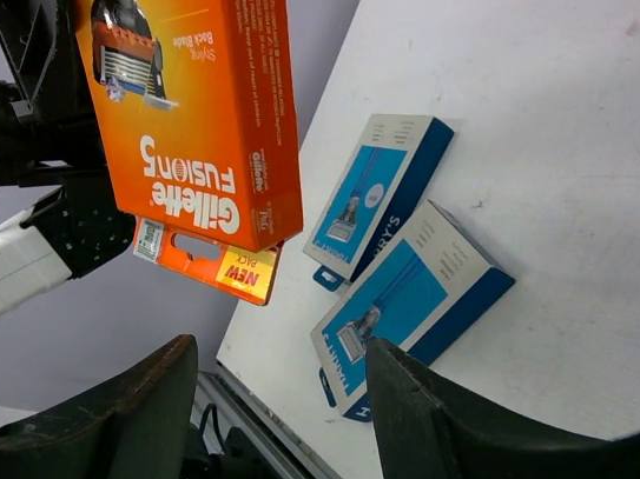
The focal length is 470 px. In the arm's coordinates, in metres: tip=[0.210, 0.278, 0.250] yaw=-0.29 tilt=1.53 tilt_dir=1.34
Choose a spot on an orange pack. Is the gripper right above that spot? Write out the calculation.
Orange pack: pixel (191, 75)
Spot straight below the gripper: (634, 459)
Offset right in the picture: about 0.028 m, ignoring height (the point only appears left of the landing spot because of the viewpoint)
Offset up in the picture: about 0.067 m
Picture right, in the arm's axes = (cos(yaw), sin(yaw)) = (cos(-0.29), sin(-0.29)) = (0.958, -0.286)
Picture up, in the arm's axes = (-sin(yaw), cos(yaw)) = (0.286, 0.958)
Move = offset right * picture right + offset up * picture up = 0.028 * (0.958, -0.286) + 0.067 * (0.286, 0.958) = (0.046, 0.056) m
Target = tip + move = (0.210, 0.278) + (0.046, 0.056) = (0.256, 0.334) m
Length of the move = sqrt(0.046^2 + 0.056^2) = 0.072 m
Lined up (within 0.02 m)? 0.072 >= 0.02, so no
